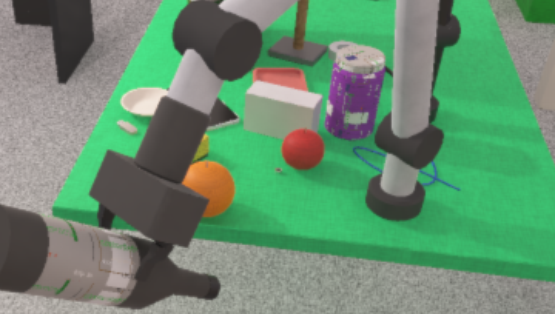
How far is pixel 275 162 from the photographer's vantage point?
3.687 ft

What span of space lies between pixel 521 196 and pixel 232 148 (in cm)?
44.4

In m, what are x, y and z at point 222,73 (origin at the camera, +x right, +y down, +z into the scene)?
(-0.053, -0.080, 0.670)

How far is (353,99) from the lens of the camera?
1.144m

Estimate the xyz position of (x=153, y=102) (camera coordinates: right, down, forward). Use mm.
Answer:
(-224, -99, 1246)

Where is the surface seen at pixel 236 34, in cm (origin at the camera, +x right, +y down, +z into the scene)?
(-3.9, -11.4, 65.9)

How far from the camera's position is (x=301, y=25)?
1.405 m

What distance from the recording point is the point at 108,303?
0.669 meters

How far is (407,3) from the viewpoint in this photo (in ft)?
2.708

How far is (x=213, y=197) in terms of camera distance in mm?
951

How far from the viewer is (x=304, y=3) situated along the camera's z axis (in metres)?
1.381

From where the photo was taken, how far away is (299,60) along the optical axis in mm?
1410

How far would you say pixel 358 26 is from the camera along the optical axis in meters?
1.580
